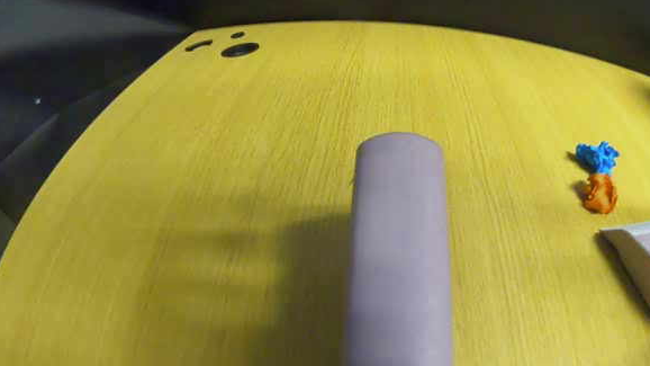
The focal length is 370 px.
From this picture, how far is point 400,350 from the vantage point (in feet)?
0.306

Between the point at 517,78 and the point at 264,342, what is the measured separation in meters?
0.413

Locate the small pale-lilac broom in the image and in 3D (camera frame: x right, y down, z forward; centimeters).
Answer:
(398, 285), at (2.3, 3.6, 10.6)

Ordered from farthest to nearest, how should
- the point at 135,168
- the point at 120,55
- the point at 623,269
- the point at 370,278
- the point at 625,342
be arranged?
the point at 120,55, the point at 135,168, the point at 623,269, the point at 625,342, the point at 370,278

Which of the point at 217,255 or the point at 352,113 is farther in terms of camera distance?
the point at 352,113

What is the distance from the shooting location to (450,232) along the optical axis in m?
0.221

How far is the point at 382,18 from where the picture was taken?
1.636 feet

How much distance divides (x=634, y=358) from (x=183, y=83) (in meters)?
0.519

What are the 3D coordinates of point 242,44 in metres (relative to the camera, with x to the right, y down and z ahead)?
(-0.123, -0.225, 0.469)

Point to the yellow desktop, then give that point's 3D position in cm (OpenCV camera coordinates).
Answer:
[168,285], at (-10.3, 6.8, 20.6)

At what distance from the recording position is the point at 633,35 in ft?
1.263

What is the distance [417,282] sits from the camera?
4.16 inches

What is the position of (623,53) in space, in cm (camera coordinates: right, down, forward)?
(47.6, -29.0, 42.2)

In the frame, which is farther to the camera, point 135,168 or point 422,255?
point 135,168

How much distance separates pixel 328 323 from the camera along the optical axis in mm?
182

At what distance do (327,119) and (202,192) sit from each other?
0.128m

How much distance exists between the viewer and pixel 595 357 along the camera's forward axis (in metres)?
0.144

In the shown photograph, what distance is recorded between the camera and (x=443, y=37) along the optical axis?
46.2 cm

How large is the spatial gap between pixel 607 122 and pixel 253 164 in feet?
1.255
